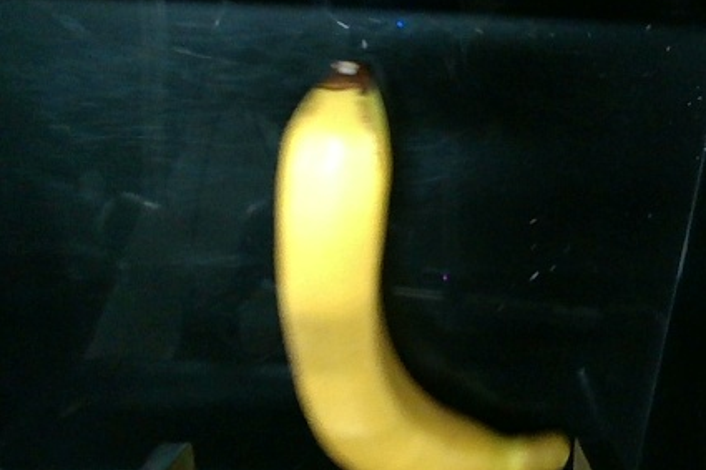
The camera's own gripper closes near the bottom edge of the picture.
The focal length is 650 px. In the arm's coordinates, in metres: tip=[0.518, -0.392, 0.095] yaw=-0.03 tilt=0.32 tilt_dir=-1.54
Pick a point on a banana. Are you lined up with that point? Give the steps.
Banana: at (349, 321)
Spot straight below the gripper: (396, 272)
Offset right in the picture ≈ -0.016 m
Offset up in the picture ≈ 0.000 m
Picture right, in the arm's axes = (cos(yaw), sin(yaw)) = (cos(-0.03), sin(-0.03)) = (1.000, -0.030)
Picture up, in the arm's axes = (-sin(yaw), cos(yaw)) = (0.030, 1.000)
Move = offset right × picture right + offset up × picture up = -0.016 × (1.000, -0.030) + 0.000 × (0.030, 1.000) = (-0.016, 0.000) m
New position = tip + move = (0.518, -0.392) + (-0.016, 0.000) = (0.502, -0.392) m
Distance to move = √((-0.016)² + 0.000²) = 0.016 m
Lined up (within 0.02 m)? 0.016 < 0.02, so yes
